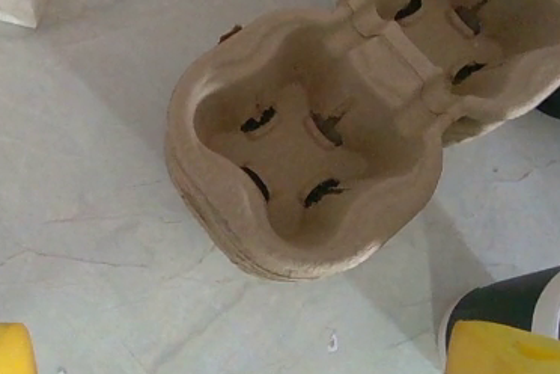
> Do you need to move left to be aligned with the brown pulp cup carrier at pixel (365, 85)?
No.
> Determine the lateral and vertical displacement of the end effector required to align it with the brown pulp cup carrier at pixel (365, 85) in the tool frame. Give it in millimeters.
Right: 58mm and down: 26mm.
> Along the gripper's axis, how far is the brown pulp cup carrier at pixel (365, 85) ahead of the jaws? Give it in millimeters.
Approx. 180mm.
